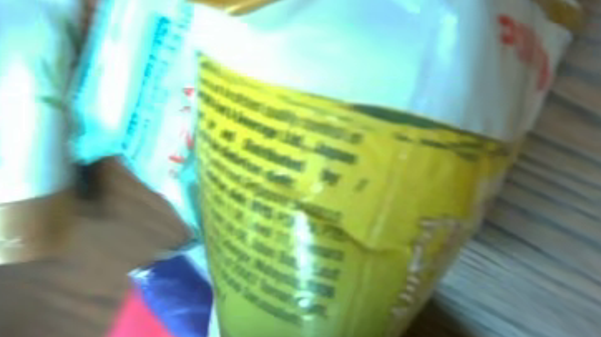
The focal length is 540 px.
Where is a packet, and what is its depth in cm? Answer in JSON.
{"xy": [384, 27], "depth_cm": 5.8}
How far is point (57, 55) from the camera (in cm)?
20.8
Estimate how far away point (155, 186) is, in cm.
17.0
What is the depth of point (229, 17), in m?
0.06
